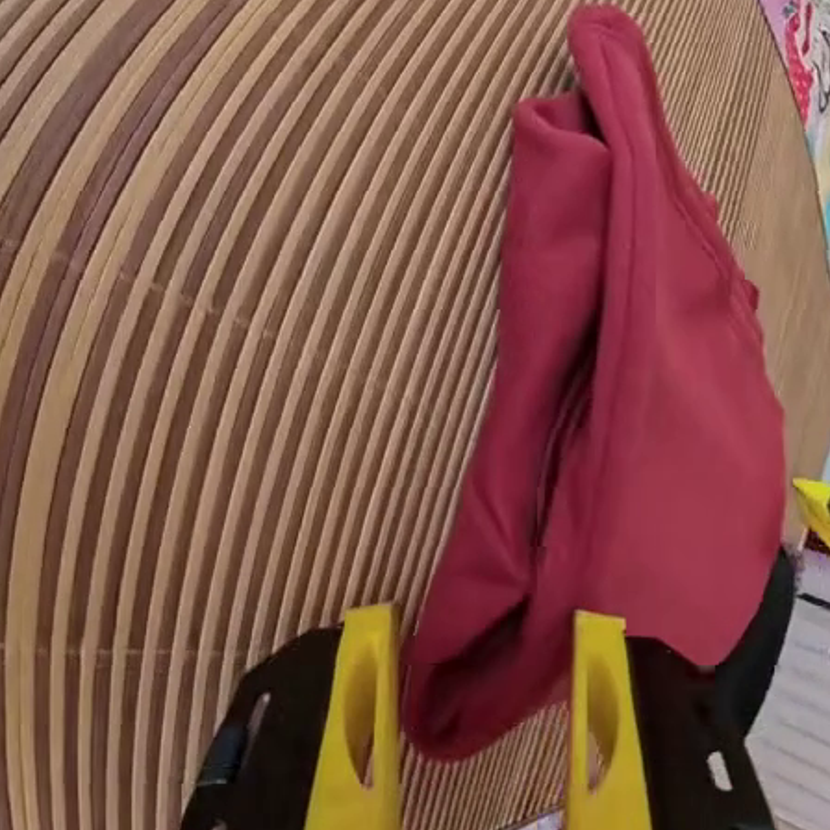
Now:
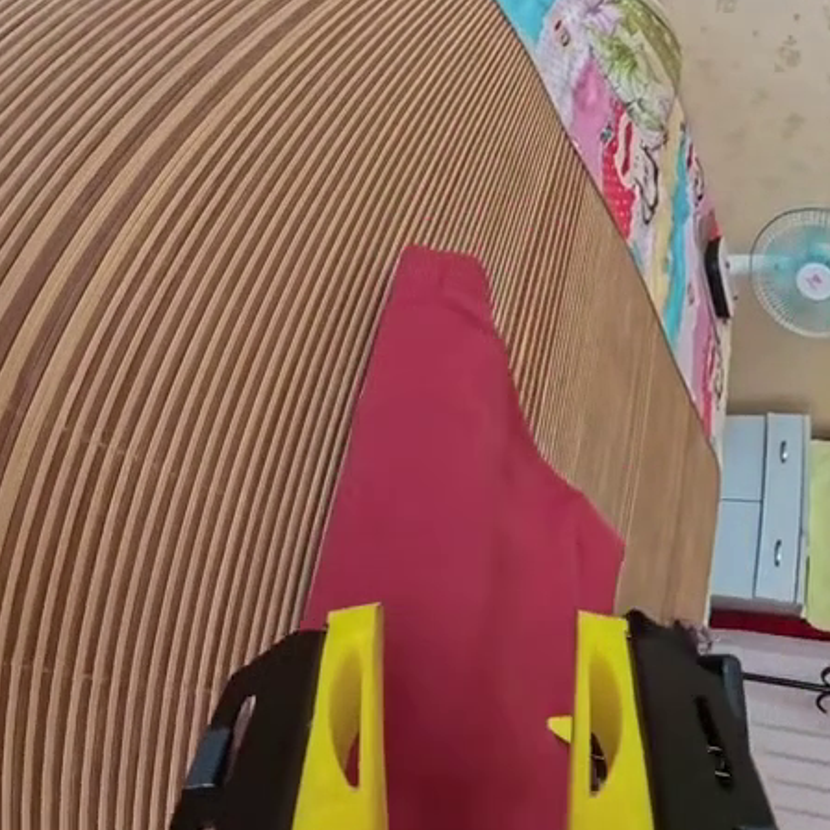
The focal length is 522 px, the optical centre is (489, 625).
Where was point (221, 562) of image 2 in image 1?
[371, 474]
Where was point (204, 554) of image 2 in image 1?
[351, 465]
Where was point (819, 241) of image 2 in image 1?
out of view
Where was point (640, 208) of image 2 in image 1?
[816, 93]
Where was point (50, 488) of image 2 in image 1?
[123, 372]
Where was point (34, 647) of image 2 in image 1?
[105, 612]
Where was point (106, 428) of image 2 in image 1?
[215, 276]
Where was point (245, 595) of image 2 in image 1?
[397, 518]
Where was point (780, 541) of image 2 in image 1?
out of view
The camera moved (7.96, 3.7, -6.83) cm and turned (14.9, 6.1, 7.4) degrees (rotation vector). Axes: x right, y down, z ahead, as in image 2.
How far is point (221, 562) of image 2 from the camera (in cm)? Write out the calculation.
Match in image 1: (371, 474)
Lens distortion: too large to triangulate
Estimated depth ≈ 27.8 cm
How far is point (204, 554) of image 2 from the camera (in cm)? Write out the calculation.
Match in image 1: (351, 465)
Lens distortion: too large to triangulate
Estimated depth ≈ 26.7 cm
